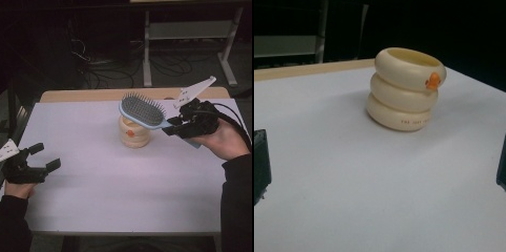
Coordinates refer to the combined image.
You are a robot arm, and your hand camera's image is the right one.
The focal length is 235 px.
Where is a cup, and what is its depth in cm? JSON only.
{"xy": [407, 90], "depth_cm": 31.0}
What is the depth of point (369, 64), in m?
0.603
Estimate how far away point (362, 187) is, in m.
0.242
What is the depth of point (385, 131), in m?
0.342
